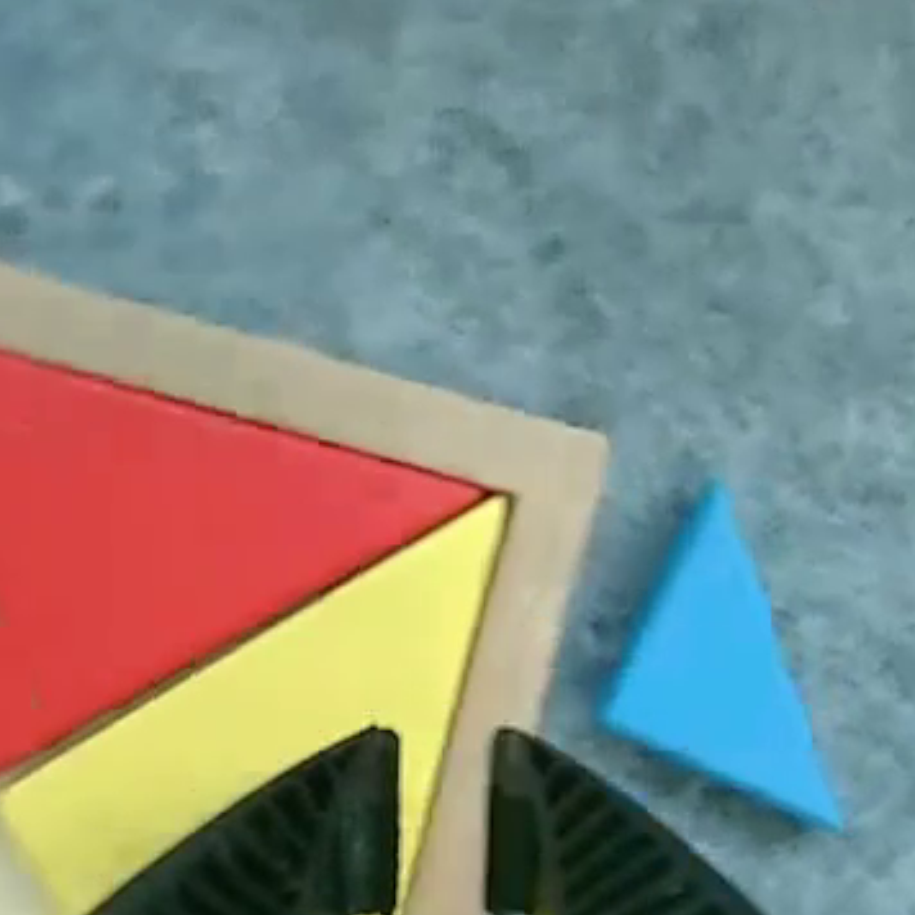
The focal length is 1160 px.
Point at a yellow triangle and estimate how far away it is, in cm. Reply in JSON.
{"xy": [376, 654], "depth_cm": 14.0}
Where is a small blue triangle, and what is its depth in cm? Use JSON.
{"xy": [702, 687], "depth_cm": 14.4}
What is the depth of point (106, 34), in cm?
15.2
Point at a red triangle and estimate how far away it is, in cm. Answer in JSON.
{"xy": [57, 533], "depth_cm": 13.6}
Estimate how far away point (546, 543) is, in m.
0.144
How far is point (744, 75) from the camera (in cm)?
16.2
